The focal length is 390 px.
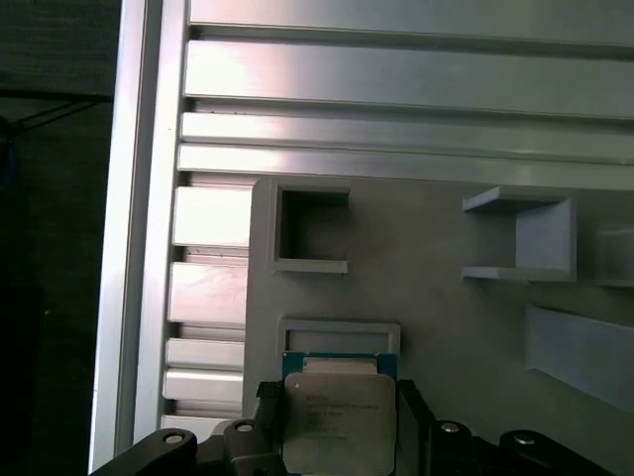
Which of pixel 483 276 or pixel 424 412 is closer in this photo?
pixel 424 412

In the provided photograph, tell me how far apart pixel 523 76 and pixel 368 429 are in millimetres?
194

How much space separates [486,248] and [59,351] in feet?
3.91

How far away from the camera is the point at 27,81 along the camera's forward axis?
110.0 cm

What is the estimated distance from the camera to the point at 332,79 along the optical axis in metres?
0.21

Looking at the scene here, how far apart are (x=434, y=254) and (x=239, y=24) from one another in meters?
0.16

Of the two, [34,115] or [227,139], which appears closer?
[227,139]

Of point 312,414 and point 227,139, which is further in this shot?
point 227,139

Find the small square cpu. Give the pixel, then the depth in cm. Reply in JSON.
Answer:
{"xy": [339, 422], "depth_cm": 14.2}

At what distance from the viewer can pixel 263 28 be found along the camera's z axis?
21.2cm

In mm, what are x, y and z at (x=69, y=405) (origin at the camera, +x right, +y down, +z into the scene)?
(-660, 438, 1045)

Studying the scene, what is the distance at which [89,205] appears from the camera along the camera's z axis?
3.541ft

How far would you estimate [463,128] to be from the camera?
0.21m

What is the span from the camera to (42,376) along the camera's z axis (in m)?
1.05

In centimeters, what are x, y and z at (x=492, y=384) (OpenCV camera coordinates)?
(8.9, 7.1, 19.6)

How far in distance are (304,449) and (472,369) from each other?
10.0 cm

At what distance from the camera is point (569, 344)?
0.17m

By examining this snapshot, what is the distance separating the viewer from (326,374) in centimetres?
14.7

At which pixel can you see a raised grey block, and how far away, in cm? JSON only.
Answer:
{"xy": [341, 335], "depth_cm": 18.7}
